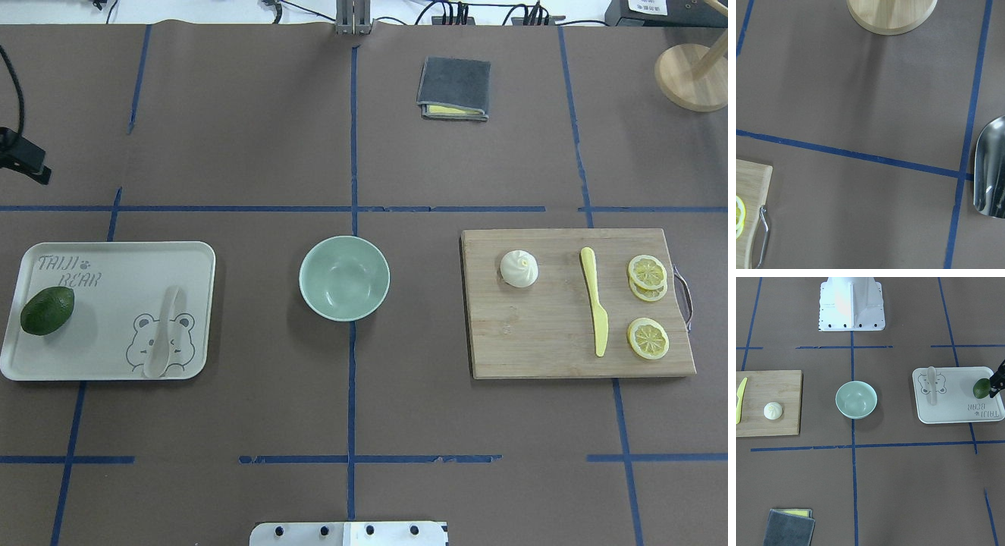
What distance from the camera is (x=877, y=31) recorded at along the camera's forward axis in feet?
1.382

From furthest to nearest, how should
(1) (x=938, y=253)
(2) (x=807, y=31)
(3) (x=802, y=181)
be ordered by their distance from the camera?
(2) (x=807, y=31), (3) (x=802, y=181), (1) (x=938, y=253)

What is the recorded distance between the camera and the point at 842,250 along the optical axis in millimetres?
391

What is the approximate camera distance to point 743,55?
447 mm

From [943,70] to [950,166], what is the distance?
148 mm

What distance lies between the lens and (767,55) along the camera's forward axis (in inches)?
17.41

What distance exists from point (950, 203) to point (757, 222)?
0.293m

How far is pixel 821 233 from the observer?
397 millimetres

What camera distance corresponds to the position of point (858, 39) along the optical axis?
428 mm

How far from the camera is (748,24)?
1.487 ft

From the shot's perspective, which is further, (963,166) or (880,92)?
(880,92)

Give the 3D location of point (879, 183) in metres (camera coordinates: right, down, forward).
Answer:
(0.014, 0.075, 0.396)

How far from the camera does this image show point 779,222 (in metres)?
0.405

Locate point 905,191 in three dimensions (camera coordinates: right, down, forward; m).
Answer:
(0.053, 0.086, 0.391)

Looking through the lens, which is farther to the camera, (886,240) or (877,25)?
(877,25)

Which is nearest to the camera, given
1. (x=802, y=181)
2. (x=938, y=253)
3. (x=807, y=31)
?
(x=938, y=253)

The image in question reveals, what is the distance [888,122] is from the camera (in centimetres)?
40.6

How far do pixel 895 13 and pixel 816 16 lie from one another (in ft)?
0.446

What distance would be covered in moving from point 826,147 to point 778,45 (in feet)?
0.642

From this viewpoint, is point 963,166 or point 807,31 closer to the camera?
point 963,166

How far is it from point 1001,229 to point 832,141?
0.279 m

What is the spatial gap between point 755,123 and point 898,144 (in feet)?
0.783

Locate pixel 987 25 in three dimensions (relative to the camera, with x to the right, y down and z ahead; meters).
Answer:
(0.184, -0.171, 0.407)
